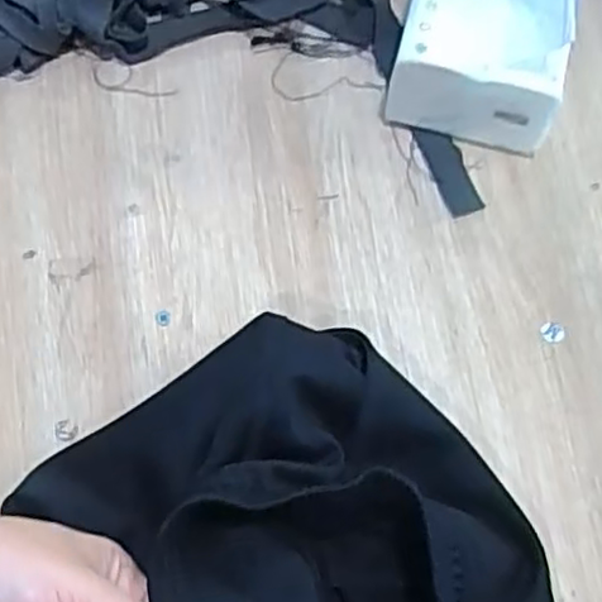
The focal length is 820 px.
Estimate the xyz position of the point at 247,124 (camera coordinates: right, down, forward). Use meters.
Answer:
(-0.031, -0.098, 0.476)

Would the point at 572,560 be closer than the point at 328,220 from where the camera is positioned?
Yes

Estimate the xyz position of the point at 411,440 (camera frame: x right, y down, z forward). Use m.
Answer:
(0.053, 0.067, 0.390)

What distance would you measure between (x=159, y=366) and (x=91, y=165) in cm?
12.9

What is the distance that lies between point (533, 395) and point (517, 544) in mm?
83

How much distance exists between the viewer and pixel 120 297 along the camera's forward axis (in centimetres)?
43.9

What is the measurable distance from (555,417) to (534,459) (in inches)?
0.99

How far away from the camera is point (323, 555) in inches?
14.76

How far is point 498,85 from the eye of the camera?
0.435 m

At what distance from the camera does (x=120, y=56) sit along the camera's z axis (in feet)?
1.601

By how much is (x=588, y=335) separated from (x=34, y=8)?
1.164ft

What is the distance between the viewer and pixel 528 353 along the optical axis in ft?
1.431

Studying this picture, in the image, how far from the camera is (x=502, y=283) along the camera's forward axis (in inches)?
17.66

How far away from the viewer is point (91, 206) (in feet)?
1.506

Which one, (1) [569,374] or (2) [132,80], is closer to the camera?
(1) [569,374]

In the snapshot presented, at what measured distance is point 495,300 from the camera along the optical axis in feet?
1.460

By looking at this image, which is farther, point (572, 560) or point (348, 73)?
point (348, 73)

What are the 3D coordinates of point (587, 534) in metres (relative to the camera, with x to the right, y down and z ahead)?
(0.141, 0.116, 0.404)

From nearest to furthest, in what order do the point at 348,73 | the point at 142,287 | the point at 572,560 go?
the point at 572,560 → the point at 142,287 → the point at 348,73

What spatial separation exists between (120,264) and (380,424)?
0.166 metres

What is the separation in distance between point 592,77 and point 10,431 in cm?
38.3

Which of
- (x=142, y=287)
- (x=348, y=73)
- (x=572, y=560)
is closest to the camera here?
(x=572, y=560)

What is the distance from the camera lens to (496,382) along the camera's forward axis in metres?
0.430
